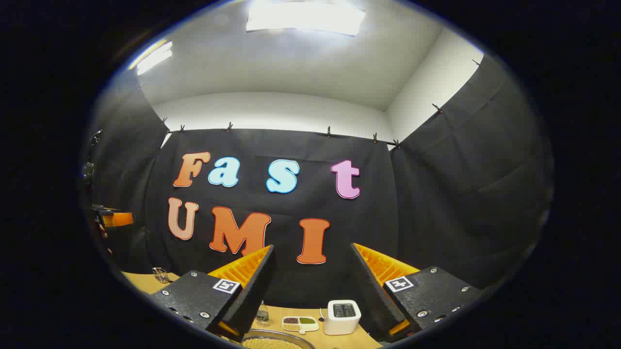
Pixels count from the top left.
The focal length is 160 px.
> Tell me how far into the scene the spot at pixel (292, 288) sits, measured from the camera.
26.3 inches
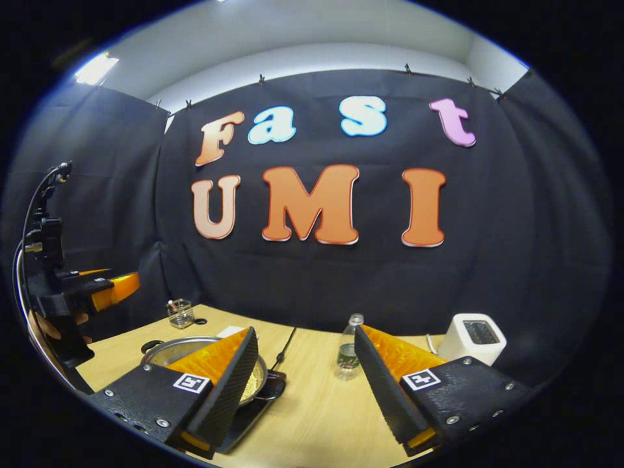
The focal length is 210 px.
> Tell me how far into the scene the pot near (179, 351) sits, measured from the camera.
11.9 inches
